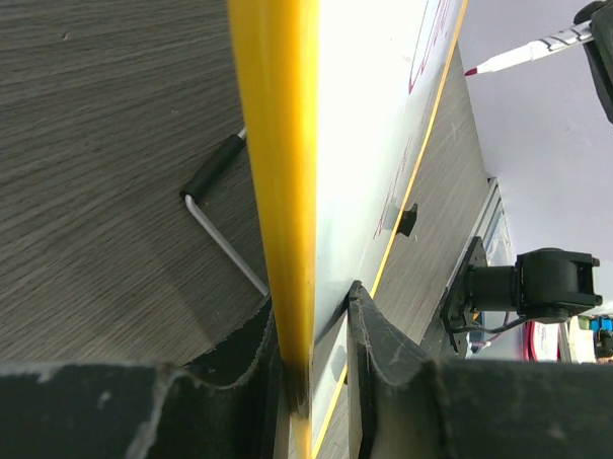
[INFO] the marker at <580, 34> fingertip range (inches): 8.0
